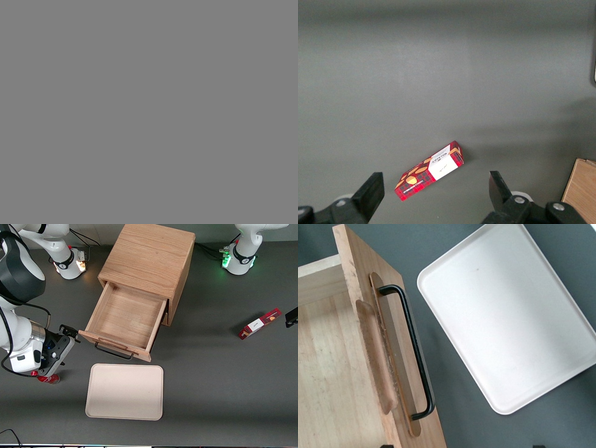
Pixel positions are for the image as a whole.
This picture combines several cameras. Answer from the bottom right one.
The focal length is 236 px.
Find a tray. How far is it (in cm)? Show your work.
Location: (516, 313)
Edges: (462, 240), (555, 388)
Apparent size = √((555 - 462)² + (388 - 240)²) = 175 px
Real size ≈ 38.9 cm
Depth = focal length · real size / apparent size = 236 · 38.9 / 175 = 52.5 cm
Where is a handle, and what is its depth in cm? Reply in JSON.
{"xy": [419, 360], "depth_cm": 27.4}
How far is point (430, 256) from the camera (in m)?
0.548
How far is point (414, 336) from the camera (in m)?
0.274
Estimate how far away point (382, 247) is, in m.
0.565
